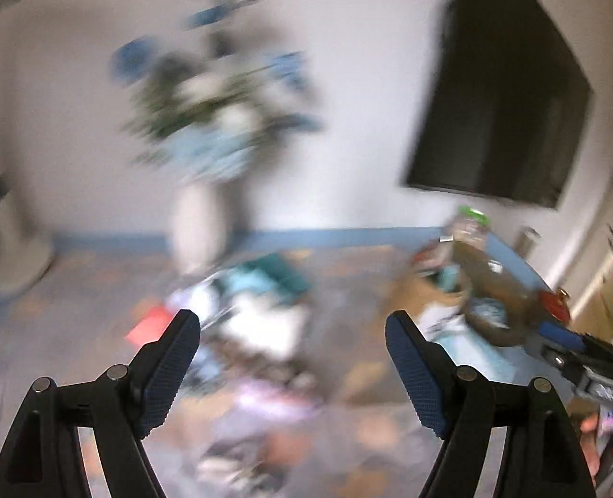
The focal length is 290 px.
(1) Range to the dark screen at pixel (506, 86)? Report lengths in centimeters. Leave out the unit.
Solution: 43.3
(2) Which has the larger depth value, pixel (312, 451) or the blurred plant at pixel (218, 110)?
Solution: blurred plant at pixel (218, 110)
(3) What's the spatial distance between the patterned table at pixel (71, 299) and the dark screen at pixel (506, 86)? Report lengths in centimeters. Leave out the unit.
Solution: 86.4
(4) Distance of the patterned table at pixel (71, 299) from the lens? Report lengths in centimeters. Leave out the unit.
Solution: 30.1
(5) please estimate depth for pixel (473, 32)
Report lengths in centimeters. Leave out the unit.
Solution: 33.8
